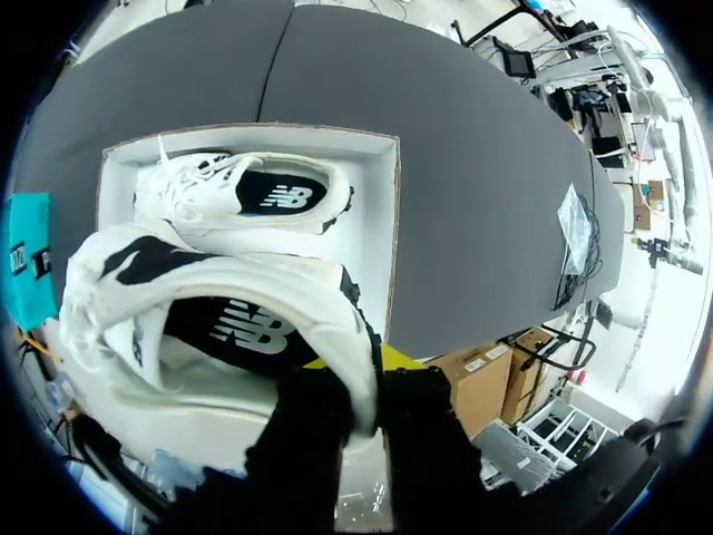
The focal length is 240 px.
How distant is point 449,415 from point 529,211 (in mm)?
574

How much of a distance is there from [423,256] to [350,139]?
0.750 ft

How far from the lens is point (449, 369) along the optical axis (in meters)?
1.185

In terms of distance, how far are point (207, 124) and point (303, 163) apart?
19.2 centimetres

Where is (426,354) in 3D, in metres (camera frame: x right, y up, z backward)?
(0.127, -0.182, -0.425)

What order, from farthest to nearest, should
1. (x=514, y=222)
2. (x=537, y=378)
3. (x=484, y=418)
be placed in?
(x=537, y=378) > (x=484, y=418) > (x=514, y=222)

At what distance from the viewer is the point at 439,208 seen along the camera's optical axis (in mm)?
377

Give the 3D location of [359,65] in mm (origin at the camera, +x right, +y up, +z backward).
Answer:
(-4, 330, -291)

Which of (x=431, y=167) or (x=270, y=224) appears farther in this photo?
(x=431, y=167)

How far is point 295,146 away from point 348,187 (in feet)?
0.284

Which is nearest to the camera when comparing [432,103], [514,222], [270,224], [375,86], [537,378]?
[270,224]

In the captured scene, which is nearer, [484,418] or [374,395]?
[374,395]

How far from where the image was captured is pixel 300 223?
0.229m

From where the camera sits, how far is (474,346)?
1.545 feet

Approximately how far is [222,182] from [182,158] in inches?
3.64

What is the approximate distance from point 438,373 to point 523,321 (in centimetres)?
61.4

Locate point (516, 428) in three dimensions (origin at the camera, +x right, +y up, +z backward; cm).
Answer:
(220.4, -236.9, -215.5)

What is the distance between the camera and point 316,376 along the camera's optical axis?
3.19 inches

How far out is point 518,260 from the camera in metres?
0.465

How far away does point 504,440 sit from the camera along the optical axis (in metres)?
1.707

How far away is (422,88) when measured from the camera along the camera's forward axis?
329 millimetres

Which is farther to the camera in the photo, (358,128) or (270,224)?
(358,128)

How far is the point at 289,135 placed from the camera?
0.209 metres
